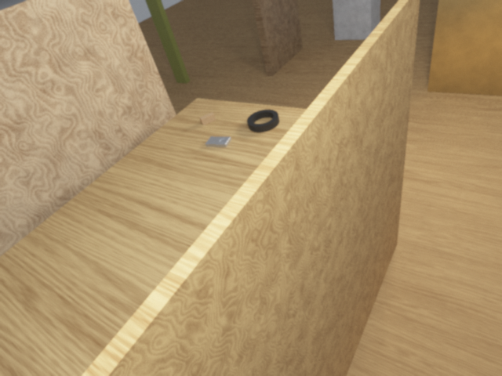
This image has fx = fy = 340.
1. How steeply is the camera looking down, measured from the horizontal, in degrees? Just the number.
40
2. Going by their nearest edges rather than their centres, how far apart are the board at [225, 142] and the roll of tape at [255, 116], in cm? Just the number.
7.4
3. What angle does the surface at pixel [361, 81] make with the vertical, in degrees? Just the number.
0
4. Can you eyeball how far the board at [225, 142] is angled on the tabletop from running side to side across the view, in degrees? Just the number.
21
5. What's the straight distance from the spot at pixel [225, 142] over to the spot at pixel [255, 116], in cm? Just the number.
15.6
